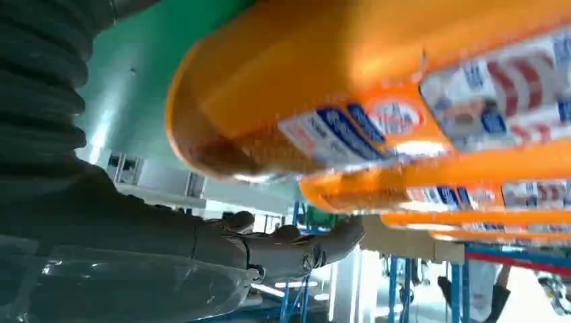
The z-distance from the camera to the surface at (372, 236) is 78 cm.
A string stretched from the surface at (372, 236) to the surface at (432, 247) would measure 15 cm.
The camera's distance to the surface at (432, 247) comes out to 69 cm.
The distance between the lens and the surface at (405, 245) is 73 cm.
